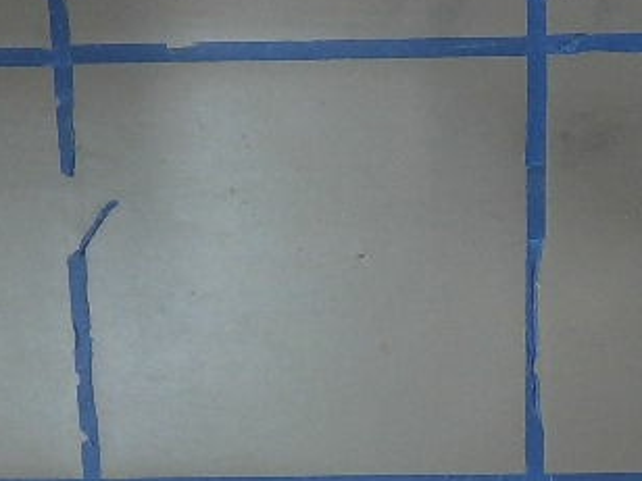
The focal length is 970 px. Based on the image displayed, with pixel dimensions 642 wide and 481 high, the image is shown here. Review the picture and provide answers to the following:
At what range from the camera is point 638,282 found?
50.0 centimetres

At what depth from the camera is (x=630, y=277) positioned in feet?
1.642

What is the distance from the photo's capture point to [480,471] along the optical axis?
21.18 inches

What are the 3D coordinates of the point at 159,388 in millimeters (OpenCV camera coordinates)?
(-86, 80, 554)

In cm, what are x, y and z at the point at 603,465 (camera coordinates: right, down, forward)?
(15.4, 12.4, 52.7)

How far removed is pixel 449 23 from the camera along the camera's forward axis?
48.5cm

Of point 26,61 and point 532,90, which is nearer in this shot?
point 532,90

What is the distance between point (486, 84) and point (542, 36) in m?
0.038

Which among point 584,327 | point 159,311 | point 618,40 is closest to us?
point 618,40

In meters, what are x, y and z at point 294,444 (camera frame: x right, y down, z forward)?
(-0.013, 0.112, 0.550)

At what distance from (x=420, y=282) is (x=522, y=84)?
118 mm

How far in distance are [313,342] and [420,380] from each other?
61 millimetres

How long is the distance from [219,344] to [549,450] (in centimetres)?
18.8

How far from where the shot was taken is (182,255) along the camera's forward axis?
21.02 inches

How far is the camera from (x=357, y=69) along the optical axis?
0.497 meters

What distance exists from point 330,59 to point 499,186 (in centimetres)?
11.0

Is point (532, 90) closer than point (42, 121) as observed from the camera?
Yes

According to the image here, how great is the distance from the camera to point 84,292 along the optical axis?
54.7 centimetres

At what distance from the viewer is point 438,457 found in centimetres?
53.9

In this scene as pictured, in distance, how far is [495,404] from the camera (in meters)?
0.528

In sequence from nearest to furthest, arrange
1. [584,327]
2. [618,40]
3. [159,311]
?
1. [618,40]
2. [584,327]
3. [159,311]

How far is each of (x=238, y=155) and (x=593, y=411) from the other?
0.771ft
